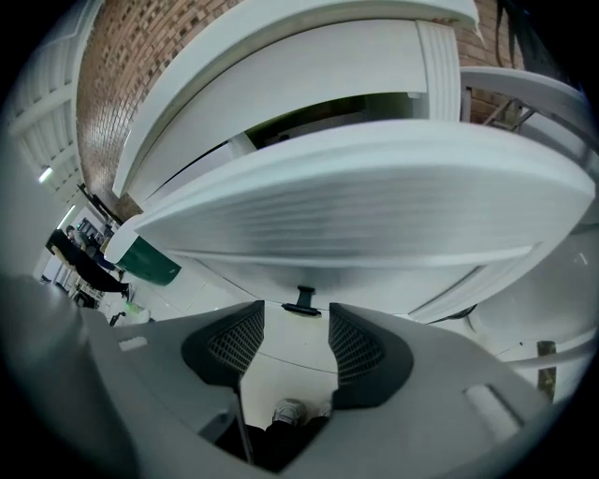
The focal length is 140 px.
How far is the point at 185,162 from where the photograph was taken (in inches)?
9.31

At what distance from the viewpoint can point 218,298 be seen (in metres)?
0.81

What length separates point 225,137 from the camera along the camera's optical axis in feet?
0.62

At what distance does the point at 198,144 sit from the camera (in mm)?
202

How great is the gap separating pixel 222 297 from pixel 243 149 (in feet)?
2.96

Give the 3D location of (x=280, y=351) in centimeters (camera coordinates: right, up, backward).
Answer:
(-7.8, -51.0, -51.9)

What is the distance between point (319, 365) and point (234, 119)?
763 mm

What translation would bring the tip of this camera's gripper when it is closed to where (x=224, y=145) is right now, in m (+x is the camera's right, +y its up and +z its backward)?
(-0.119, 0.208, -0.095)

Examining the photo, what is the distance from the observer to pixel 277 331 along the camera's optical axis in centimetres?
58.1

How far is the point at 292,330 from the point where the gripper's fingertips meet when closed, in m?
0.59

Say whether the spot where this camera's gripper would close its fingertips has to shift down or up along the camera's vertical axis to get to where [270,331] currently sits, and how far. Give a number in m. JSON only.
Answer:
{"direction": "down", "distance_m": 0.403}

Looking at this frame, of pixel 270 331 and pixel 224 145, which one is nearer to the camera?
pixel 224 145

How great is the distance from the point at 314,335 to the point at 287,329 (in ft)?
0.41

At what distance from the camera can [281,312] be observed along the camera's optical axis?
2.090ft

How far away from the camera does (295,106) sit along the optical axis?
0.14 m

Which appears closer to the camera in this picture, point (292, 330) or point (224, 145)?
point (224, 145)

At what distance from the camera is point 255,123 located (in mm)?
169

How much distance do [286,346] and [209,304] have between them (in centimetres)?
61.8

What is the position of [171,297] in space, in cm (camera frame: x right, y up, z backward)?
(-116.5, -56.4, -98.3)

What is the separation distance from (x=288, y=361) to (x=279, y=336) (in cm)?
12.0

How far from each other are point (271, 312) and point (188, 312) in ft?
2.40

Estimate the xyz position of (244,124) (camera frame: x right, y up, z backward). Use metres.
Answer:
(-0.079, 0.166, -0.171)

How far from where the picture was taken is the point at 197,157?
22.6 cm
